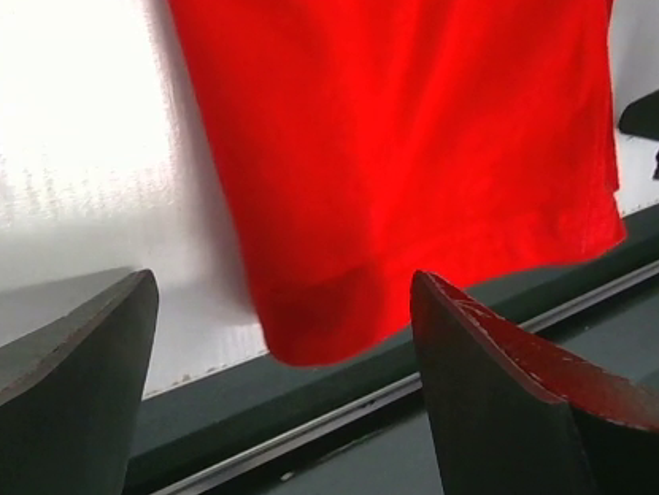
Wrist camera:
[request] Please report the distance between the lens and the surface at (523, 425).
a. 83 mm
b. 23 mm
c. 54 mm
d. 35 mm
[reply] a
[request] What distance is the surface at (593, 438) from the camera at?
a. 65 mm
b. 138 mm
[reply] a
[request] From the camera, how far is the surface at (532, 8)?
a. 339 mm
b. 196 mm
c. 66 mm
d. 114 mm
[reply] b
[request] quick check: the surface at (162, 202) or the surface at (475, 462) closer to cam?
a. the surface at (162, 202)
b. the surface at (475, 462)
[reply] b
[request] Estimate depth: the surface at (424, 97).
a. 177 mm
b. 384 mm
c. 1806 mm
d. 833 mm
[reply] a
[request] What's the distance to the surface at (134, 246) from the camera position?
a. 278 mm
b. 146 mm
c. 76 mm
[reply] b
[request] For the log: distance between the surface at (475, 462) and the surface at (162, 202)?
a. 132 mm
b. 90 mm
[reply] b
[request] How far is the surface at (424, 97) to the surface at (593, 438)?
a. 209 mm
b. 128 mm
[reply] b
